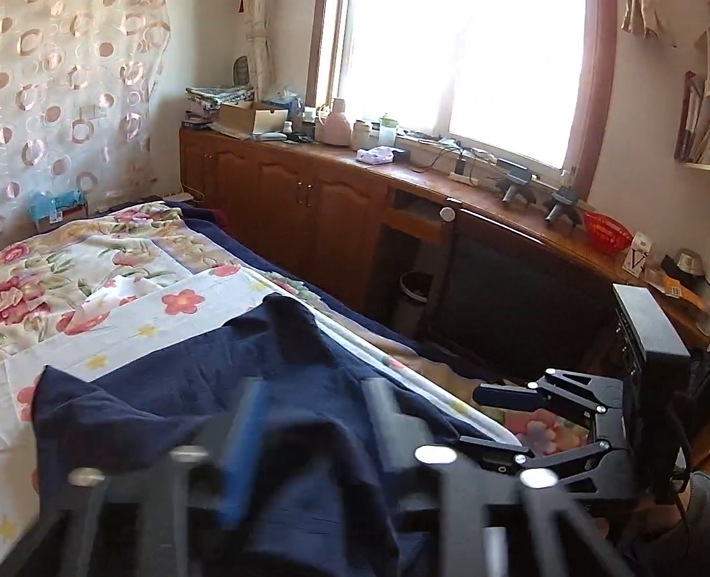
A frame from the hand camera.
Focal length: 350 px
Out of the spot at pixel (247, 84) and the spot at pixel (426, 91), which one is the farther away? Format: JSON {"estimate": "spot at pixel (247, 84)"}
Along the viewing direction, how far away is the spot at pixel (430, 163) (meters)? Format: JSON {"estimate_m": 1.39}
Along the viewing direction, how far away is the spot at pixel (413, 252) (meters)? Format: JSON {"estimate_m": 1.50}
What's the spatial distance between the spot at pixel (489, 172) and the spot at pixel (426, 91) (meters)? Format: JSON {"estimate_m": 0.50}
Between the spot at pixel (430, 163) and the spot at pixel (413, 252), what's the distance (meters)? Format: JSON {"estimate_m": 0.39}
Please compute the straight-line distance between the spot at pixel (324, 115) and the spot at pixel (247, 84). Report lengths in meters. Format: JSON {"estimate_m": 0.64}
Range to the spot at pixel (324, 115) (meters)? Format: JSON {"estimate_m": 1.54}
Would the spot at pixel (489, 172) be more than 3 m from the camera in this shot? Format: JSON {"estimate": false}
